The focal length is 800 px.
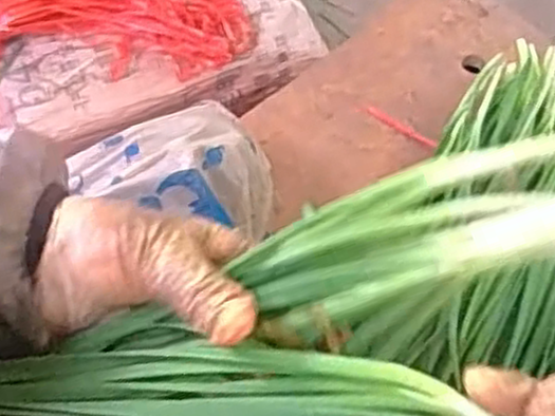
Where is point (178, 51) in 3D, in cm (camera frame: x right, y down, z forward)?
(-11.9, -18.7, 93.2)

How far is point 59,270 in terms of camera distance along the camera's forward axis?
1.139ft

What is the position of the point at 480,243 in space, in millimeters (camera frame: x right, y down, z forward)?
(81, 13, 331)

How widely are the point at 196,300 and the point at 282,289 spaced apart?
0.04m

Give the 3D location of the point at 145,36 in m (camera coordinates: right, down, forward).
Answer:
(-0.161, -0.209, 0.947)

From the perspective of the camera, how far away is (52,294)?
1.164 ft

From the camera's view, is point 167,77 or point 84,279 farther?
point 167,77

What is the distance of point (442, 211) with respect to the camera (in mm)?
343

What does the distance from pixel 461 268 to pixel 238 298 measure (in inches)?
3.53

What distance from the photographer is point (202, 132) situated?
543mm

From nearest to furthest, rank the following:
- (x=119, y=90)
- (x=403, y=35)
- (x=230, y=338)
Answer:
(x=230, y=338) < (x=403, y=35) < (x=119, y=90)

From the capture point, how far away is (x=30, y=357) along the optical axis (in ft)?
1.19

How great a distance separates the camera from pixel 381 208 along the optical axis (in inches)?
13.40

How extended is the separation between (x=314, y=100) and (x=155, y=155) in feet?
0.92

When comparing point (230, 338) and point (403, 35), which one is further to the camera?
point (403, 35)

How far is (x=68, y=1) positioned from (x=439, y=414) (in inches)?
29.71

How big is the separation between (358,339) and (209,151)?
0.21 m

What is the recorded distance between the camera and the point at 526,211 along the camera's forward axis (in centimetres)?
33.8

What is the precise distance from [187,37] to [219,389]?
26.16 inches

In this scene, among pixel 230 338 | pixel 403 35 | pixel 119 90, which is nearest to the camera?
pixel 230 338

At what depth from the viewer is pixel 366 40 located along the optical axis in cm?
82.1

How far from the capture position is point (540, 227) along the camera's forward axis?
1.094 ft

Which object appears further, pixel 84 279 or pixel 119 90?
pixel 119 90
